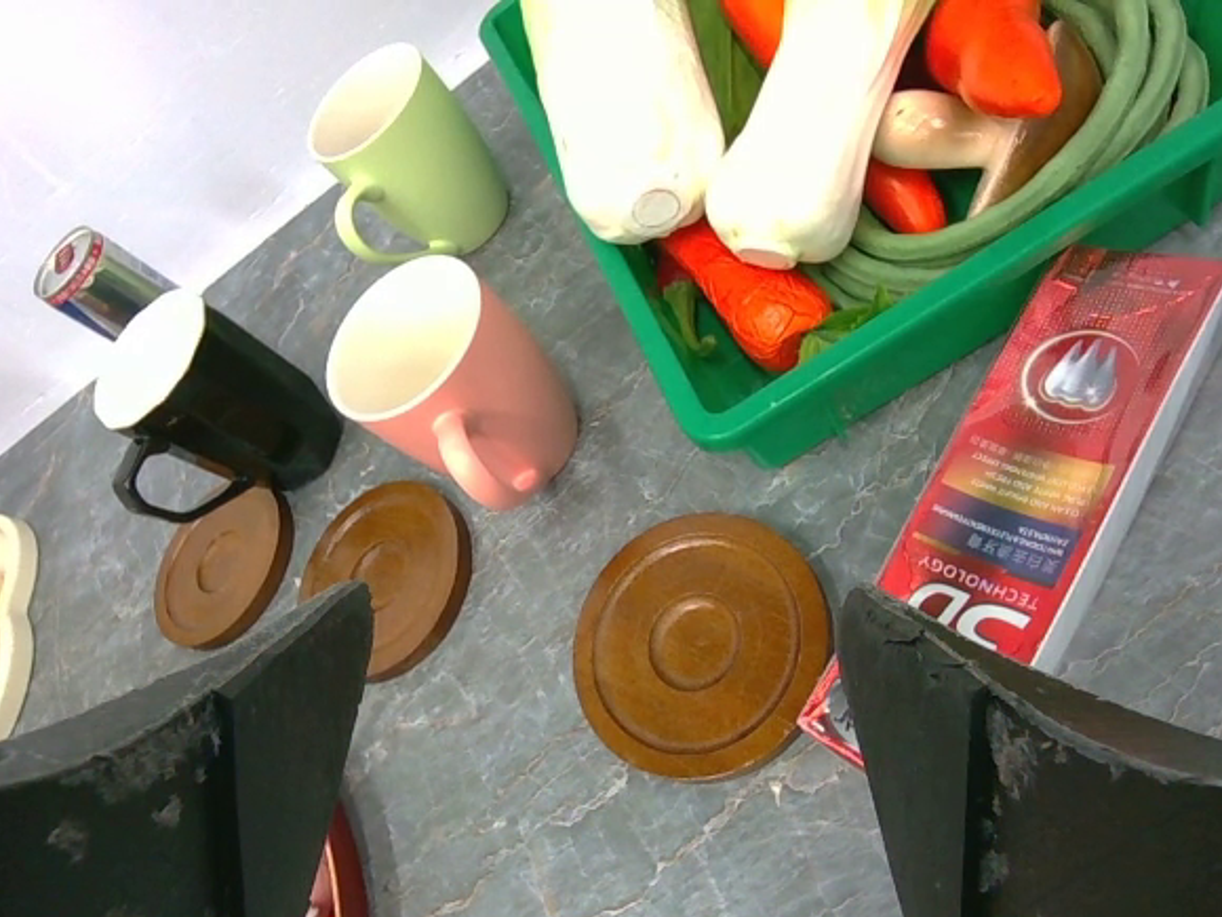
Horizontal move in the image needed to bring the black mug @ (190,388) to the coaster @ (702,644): right.
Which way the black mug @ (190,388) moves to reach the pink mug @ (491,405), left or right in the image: right.
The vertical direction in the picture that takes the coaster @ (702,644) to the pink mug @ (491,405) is up.
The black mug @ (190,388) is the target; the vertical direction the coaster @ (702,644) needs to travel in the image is up.
